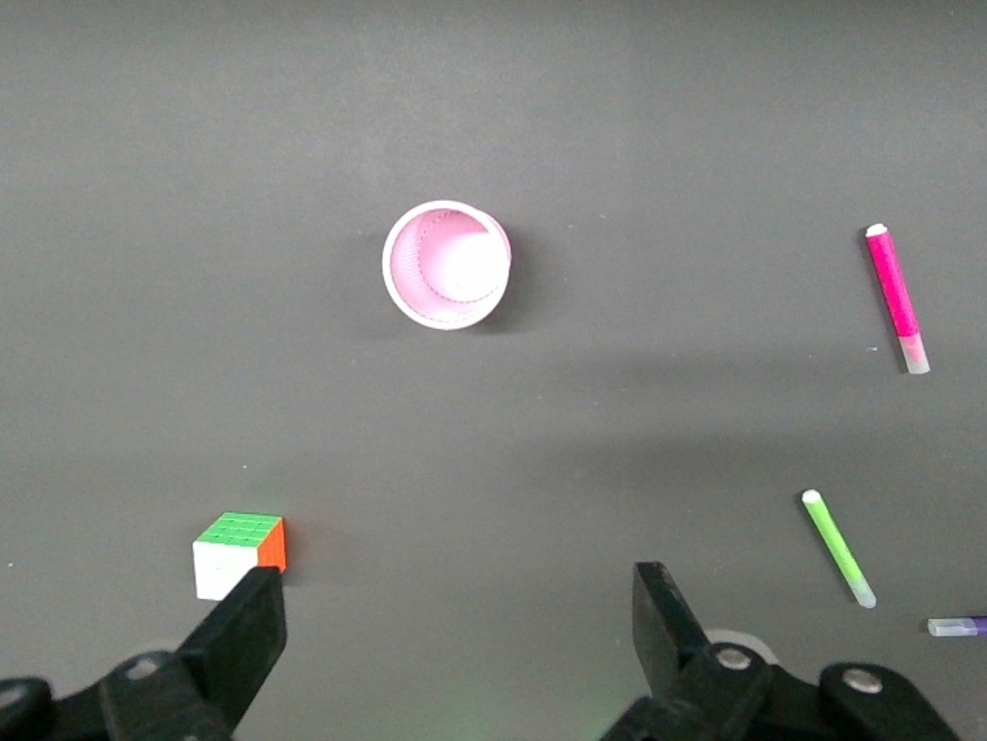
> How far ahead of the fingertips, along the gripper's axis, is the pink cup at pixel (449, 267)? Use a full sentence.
Depth-wise, along the approach, the pink cup at pixel (449, 267) lies in front of the fingers by 36.4 cm.
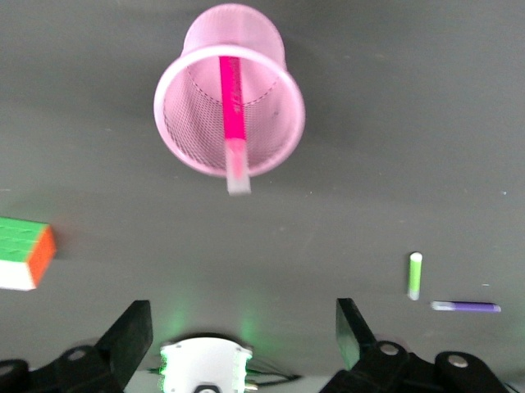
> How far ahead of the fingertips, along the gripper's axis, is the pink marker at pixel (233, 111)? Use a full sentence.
Depth-wise, along the approach, the pink marker at pixel (233, 111) lies in front of the fingers by 5.5 cm.
